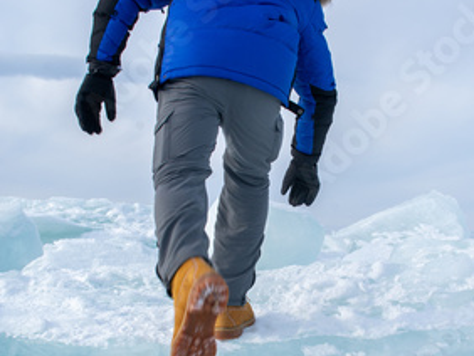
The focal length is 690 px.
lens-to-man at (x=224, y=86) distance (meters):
2.09
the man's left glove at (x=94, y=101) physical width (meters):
0.13
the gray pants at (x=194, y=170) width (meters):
0.35
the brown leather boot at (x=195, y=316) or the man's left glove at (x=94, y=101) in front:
brown leather boot
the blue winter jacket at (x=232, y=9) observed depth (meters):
2.08
